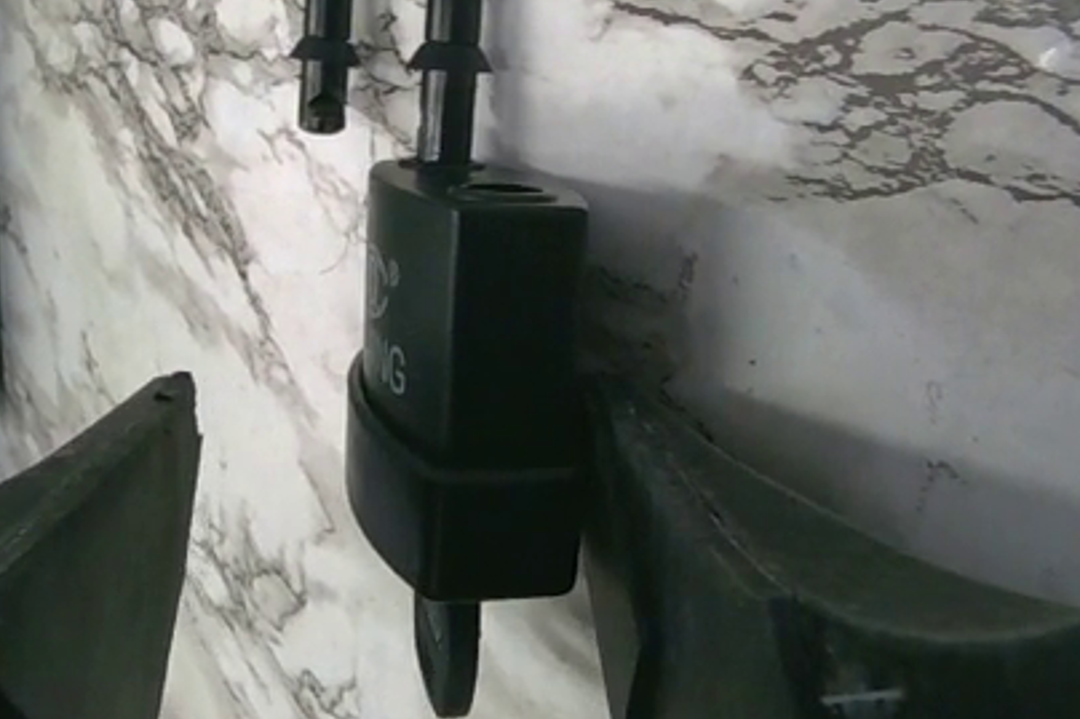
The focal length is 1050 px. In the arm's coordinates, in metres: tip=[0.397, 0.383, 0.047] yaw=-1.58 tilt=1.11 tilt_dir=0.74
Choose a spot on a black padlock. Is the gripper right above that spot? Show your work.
Black padlock: at (463, 380)
Spot straight below the gripper: (392, 398)
Gap right in the picture ≈ 0.019 m
Gap up in the picture ≈ 0.006 m
Picture right, in the arm's axes = (cos(yaw), sin(yaw)) = (cos(-1.58), sin(-1.58)) = (-0.009, -1.000)
Picture up, in the arm's axes = (-sin(yaw), cos(yaw)) = (1.000, -0.009)
Move = gap right × picture right + gap up × picture up = 0.019 × (-0.009, -1.000) + 0.006 × (1.000, -0.009) = (0.006, -0.019) m
Goal = tip + move = (0.397, 0.383) + (0.006, -0.019) = (0.403, 0.364) m
Distance to move = √(0.006² + (-0.019)²) = 0.01992 m
Lined up (within 0.02 m)? 0.01992 < 0.02, so yes
